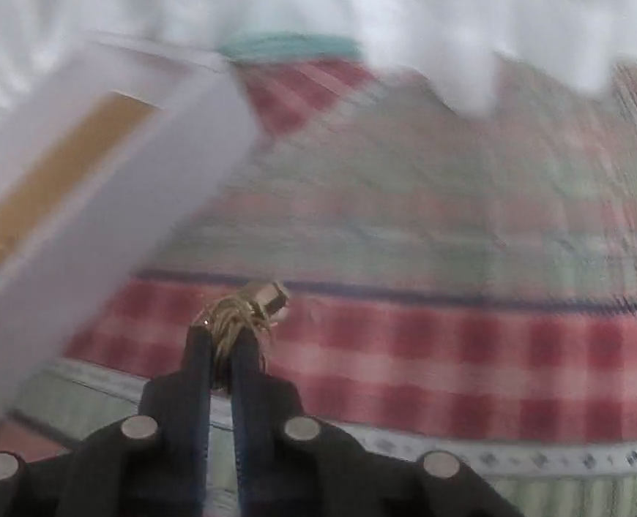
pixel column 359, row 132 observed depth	41.5 centimeters
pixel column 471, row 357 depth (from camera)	28.2 centimeters
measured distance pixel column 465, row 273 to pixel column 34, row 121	55.5 centimeters
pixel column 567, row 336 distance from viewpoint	27.1 centimeters
